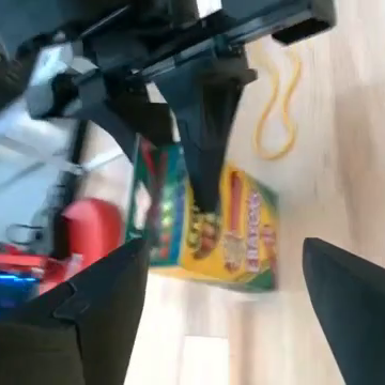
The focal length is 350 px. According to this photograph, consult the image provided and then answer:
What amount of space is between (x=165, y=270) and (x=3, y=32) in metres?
0.127

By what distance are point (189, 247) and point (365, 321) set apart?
0.104 metres

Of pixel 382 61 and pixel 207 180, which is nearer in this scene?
pixel 207 180

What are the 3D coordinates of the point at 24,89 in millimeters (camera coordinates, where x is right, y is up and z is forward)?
(-155, 95, 320)

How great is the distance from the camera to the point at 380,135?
0.698 feet

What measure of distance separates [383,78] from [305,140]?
0.062 metres

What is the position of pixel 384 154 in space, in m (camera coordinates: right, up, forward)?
(0.116, 0.023, 0.207)

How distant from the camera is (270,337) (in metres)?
0.223

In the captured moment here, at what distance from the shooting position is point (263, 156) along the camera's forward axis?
0.275 metres

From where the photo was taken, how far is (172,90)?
0.161 meters

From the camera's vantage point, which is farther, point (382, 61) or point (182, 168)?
point (382, 61)

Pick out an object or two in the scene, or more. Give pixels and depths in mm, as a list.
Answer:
- box (249, 237): 213 mm

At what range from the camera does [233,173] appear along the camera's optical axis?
206mm

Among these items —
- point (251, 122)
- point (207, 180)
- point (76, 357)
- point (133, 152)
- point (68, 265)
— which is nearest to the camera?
point (76, 357)

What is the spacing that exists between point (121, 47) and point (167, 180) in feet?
0.233

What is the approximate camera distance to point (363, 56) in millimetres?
238

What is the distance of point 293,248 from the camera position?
231mm

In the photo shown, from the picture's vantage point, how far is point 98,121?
19.8 cm
